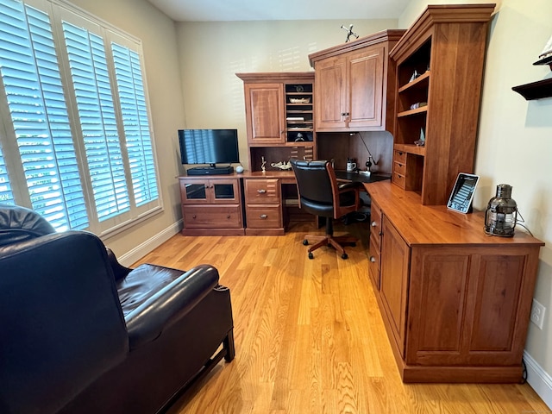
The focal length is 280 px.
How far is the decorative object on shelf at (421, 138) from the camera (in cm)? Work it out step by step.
Edges: (424, 128), (416, 145)
True span ≈ 15.5 cm
Span in pixels = √((424 − 416)² + (145 − 128)²) = 19 px
Depth = focal length × true span / span in pixels = 280 × 15.5 / 19 = 228.4 cm
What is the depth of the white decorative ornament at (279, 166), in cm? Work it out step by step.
Edges: (270, 165), (291, 165)
True span ≈ 30.0 cm
Span in pixels = 291 − 270 = 21 px
Depth = focal length × true span / span in pixels = 280 × 30.0 / 21 = 400.0 cm
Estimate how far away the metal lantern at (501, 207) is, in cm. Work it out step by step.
Edges: (503, 183), (499, 236)
True span ≈ 24.8 cm
Span in pixels = √((503 − 499)² + (236 − 183)²) = 53 px
Depth = focal length × true span / span in pixels = 280 × 24.8 / 53 = 131.0 cm
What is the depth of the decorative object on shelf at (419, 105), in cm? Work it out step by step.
Edges: (410, 107), (427, 102)
True span ≈ 13.6 cm
Span in pixels = √((427 − 410)² + (107 − 102)²) = 18 px
Depth = focal length × true span / span in pixels = 280 × 13.6 / 18 = 211.6 cm
